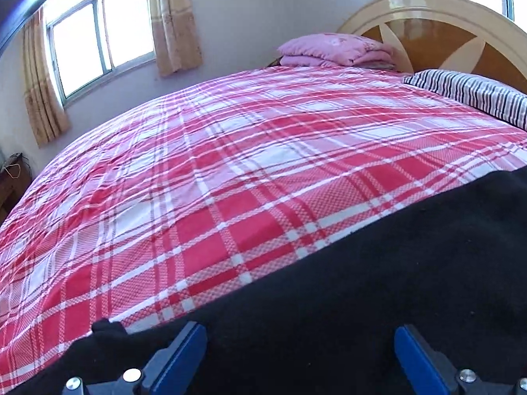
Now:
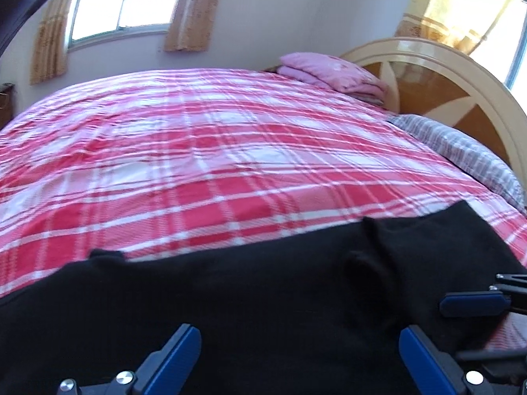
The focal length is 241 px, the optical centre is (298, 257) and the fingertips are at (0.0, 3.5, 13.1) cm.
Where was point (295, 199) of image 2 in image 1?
[310, 204]
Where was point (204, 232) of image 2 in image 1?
[205, 275]
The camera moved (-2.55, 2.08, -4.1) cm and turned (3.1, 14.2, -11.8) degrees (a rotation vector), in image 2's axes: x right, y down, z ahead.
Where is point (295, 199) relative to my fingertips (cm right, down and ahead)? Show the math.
Match in image 1: (310, 204)
Lens distortion: small
With the camera's turn undone = (310, 204) rotated by (-3.1, -14.2, 11.8) degrees = (260, 214)
Disparity in x = 260 - 295 = -35 px
Pixels from centre = 260 - 298 = -38 px
Depth = (focal length * move right - pixels from centre * move ahead) / disparity = (241 * (-2.55) - (-38) * (-4.1)) / (-35) = (-614.55 - 155.8) / (-35) = -770.35 / (-35) = 22.0 cm
Right of the camera = (x - centre x) * depth / focal length = (295 - 298) * 22.0 / 241 = -0.3 cm
Down from the camera = (y - centre y) * depth / focal length = (199 - 257) * 22.0 / 241 = -5.3 cm
Offset = (right, down, depth) - fingertips = (-0.3, -5.3, 22.0) - (0.0, 3.5, 13.1) = (-0.3, -8.8, 8.9) cm
Would the fingertips close on that exact spot? no
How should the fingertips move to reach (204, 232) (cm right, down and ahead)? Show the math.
Match in image 1: (205, 275)
Lens distortion: small
With the camera's turn undone = (205, 275) rotated by (-3.1, -14.2, 11.8) degrees = (124, 263)
Disparity in x = 124 - 204 = -80 px
Pixels from centre = 124 - 298 = -174 px
Depth = (focal length * move right - pixels from centre * move ahead) / disparity = (241 * (-2.55) - (-174) * (-4.1)) / (-80) = (-614.55 - 713.4) / (-80) = -1327.95 / (-80) = 16.6 cm
Right of the camera: about -6.9 cm
Down from the camera: about -1.8 cm
Offset = (right, down, depth) - fingertips = (-6.9, -1.8, 16.6) - (0.0, 3.5, 13.1) = (-6.9, -5.3, 3.5) cm
Would the fingertips close on that exact spot? no
